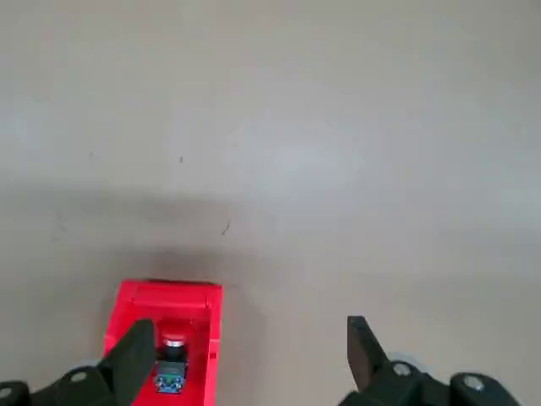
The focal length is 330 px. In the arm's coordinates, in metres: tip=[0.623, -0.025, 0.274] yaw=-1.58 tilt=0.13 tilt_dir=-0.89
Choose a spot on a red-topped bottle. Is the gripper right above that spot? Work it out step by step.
Red-topped bottle: pixel (172, 364)
Going straight down, the gripper lands at: (244, 241)
Error right in the picture ≈ -0.090 m
Error up in the picture ≈ -0.146 m
Picture right, in the arm's axes = (cos(yaw), sin(yaw)) = (cos(-1.58), sin(-1.58)) = (-0.009, -1.000)
Picture up, in the arm's axes = (-sin(yaw), cos(yaw)) = (1.000, -0.009)
Move = error right × picture right + error up × picture up = -0.090 × (-0.009, -1.000) + (-0.146) × (1.000, -0.009) = (-0.145, 0.091) m
New position = tip + move = (0.623, -0.025) + (-0.145, 0.091) = (0.478, 0.066) m
Length of the move = √((-0.145)² + 0.091²) = 0.171 m
Lined up (within 0.02 m)? 0.171 ≥ 0.02, so no
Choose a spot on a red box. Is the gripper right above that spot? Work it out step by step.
Red box: pixel (136, 309)
Going straight down, the gripper lands at: (244, 241)
Error right in the picture ≈ -0.123 m
Error up in the picture ≈ -0.070 m
Picture right, in the arm's axes = (cos(yaw), sin(yaw)) = (cos(-1.58), sin(-1.58)) = (-0.009, -1.000)
Picture up, in the arm's axes = (-sin(yaw), cos(yaw)) = (1.000, -0.009)
Move = error right × picture right + error up × picture up = -0.123 × (-0.009, -1.000) + (-0.070) × (1.000, -0.009) = (-0.069, 0.124) m
New position = tip + move = (0.623, -0.025) + (-0.069, 0.124) = (0.554, 0.099) m
Length of the move = √((-0.069)² + 0.124²) = 0.142 m
Lined up (within 0.02 m)? 0.142 ≥ 0.02, so no
